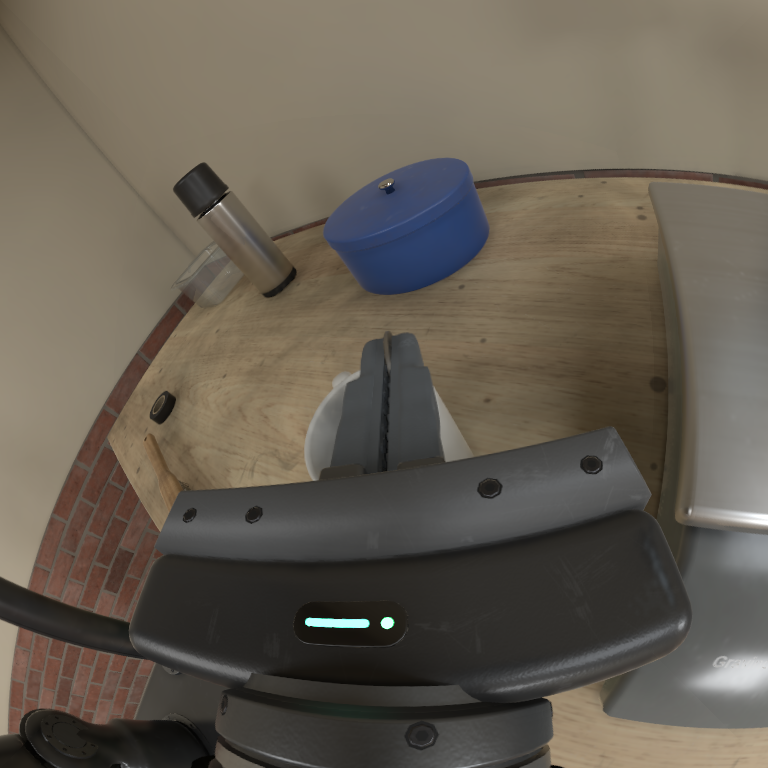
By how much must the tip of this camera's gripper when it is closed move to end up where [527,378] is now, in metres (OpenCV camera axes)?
(0.107, 0.009, 0.098)

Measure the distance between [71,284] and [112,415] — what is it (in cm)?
46.6

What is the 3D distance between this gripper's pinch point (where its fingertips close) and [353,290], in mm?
320

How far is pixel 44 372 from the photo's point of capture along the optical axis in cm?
70.7

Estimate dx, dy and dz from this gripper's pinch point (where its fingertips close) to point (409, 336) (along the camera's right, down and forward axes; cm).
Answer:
(0.6, -0.7, -1.2)

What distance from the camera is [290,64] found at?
1.277 feet

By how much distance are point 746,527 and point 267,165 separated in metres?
0.86

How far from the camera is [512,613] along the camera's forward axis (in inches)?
1.57

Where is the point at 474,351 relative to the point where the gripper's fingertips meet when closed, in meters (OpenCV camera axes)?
(0.075, -0.015, 0.139)

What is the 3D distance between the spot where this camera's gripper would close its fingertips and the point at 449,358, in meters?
0.16

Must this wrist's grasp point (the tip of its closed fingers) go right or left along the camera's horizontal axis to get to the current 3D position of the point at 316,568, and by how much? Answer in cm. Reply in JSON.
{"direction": "left", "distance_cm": 1.7}

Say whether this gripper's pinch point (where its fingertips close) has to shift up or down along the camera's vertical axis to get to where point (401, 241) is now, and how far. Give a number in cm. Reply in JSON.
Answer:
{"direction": "up", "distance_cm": 13.3}

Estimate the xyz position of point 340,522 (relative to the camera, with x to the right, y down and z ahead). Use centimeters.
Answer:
(-0.8, 2.7, 6.3)

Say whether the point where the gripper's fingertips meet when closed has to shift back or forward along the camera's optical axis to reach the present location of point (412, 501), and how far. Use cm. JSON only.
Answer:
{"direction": "back", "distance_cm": 9.1}

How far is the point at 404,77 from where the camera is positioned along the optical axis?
369 millimetres

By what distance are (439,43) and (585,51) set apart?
19.7cm

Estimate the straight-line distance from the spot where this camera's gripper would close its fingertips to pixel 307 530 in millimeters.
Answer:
102

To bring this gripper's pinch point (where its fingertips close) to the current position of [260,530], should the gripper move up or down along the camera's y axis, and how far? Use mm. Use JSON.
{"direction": "down", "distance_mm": 44}

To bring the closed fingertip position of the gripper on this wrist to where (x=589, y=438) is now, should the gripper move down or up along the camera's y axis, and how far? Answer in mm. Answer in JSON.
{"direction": "down", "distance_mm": 24}

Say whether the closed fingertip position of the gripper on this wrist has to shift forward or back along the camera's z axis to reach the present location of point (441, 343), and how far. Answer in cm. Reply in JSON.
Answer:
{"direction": "forward", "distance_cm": 16.4}
